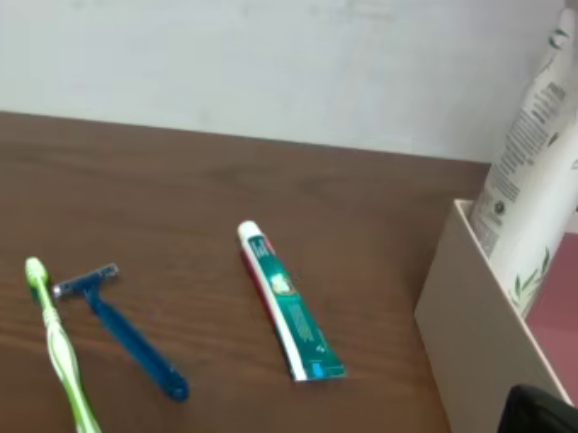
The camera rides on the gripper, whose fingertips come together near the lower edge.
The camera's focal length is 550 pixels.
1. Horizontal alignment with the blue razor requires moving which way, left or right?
left
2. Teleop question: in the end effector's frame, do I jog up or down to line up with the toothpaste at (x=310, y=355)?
down
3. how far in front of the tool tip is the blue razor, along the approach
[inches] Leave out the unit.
9.4
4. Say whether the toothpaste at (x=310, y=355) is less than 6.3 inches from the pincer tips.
No.
